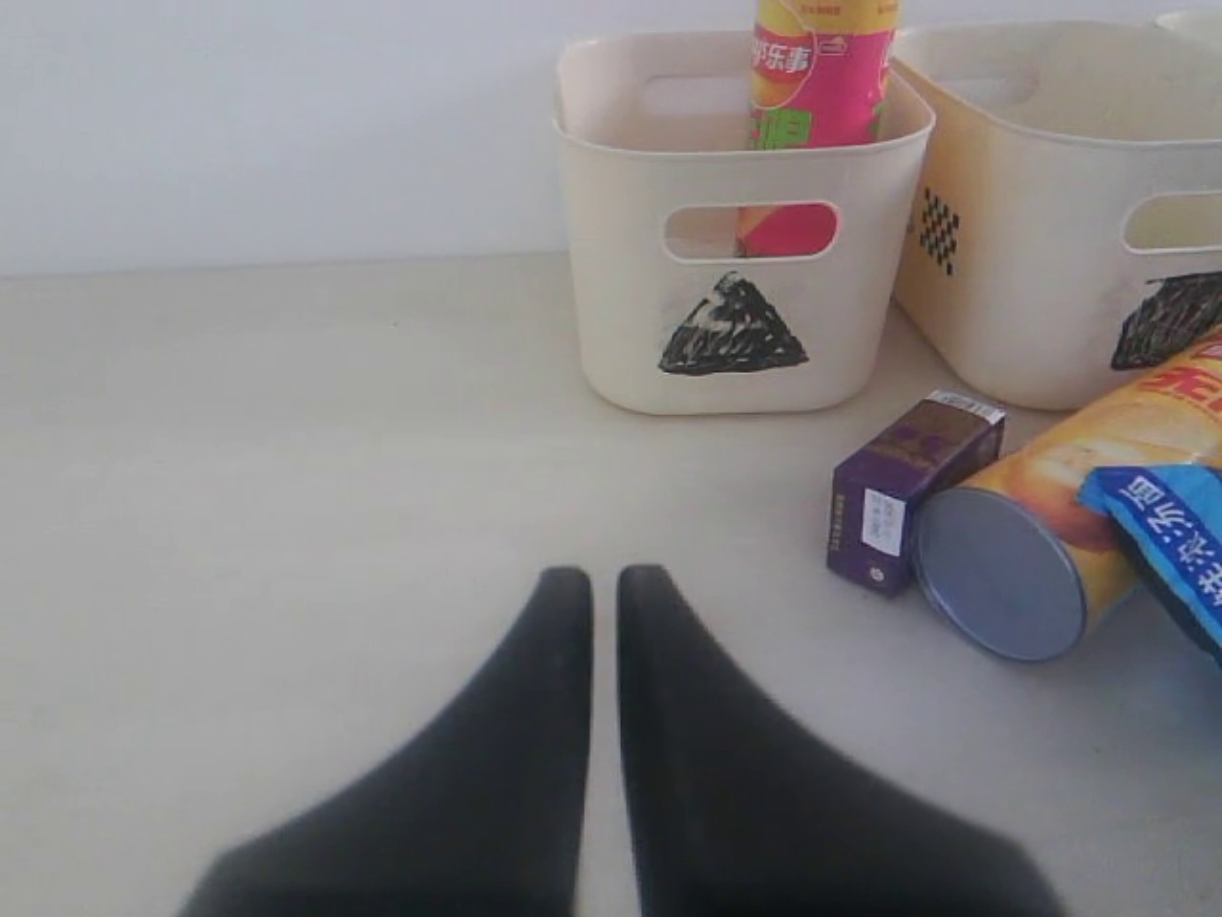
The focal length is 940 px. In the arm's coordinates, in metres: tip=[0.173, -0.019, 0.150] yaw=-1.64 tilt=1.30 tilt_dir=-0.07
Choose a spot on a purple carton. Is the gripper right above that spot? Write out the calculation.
Purple carton: at (907, 490)
Spot straight below the gripper: below the image
Error right in the image ~ 0.112 m
Error up in the image ~ 0.193 m
Image right, in the arm's axes = (cos(yaw), sin(yaw)) = (cos(-1.64), sin(-1.64)) = (-0.069, -0.998)
Image up, in the arm's axes = (-sin(yaw), cos(yaw)) = (0.998, -0.069)
Move = error right * image right + error up * image up = 0.112 * (-0.069, -0.998) + 0.193 * (0.998, -0.069) = (0.185, -0.125) m
Goal = tip + move = (0.173, -0.019) + (0.185, -0.125) = (0.358, -0.144) m
Length of the move = sqrt(0.185**2 + (-0.125)**2) = 0.223 m
Lined up (within 0.02 m)? 0.223 >= 0.02, so no
